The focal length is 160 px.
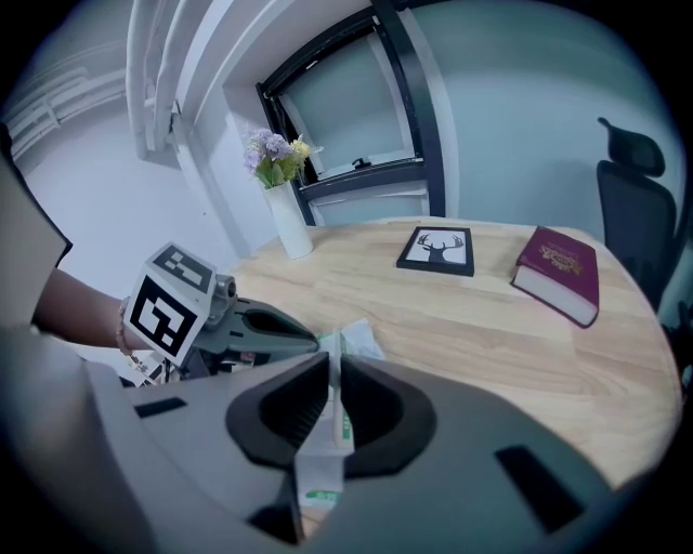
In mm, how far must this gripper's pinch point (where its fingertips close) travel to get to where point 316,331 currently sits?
168

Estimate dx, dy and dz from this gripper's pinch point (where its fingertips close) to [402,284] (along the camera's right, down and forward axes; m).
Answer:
(0.128, -0.037, 0.191)

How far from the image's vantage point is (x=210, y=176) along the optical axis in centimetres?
114.6

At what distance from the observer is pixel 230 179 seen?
1.041 metres

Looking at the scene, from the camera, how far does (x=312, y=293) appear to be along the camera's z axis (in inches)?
14.08

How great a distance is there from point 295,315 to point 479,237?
47.7 cm

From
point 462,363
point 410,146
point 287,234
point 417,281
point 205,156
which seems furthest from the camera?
point 205,156

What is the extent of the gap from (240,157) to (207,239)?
2.765ft

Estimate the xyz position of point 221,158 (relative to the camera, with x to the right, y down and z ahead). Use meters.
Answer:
(-0.902, -0.904, 0.939)

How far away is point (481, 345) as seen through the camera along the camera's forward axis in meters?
0.159

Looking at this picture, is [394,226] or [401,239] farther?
[394,226]

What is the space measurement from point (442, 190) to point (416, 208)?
0.680 ft

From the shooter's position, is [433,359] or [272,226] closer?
[433,359]

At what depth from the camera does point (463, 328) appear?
0.615ft

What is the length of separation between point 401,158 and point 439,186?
0.357 meters

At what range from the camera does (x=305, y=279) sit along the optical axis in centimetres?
41.3

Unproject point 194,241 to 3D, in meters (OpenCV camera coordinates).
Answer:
(-1.356, -0.318, 1.232)

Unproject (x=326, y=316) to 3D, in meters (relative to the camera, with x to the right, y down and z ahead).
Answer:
(-0.022, 0.074, 0.288)

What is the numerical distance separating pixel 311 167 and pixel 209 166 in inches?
38.71

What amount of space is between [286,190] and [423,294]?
46.1cm

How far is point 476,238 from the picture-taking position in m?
0.335

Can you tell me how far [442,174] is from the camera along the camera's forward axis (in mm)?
579

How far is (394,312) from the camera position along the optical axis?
25.1 centimetres

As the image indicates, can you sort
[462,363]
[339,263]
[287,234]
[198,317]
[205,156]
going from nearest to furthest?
[198,317] → [462,363] → [339,263] → [287,234] → [205,156]

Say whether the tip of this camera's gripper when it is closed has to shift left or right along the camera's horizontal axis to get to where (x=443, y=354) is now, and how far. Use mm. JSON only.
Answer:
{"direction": "right", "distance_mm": 138}

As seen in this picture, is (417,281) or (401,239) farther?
(401,239)

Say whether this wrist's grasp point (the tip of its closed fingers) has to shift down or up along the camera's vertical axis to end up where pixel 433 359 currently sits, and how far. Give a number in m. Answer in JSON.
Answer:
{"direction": "down", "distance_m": 0.051}
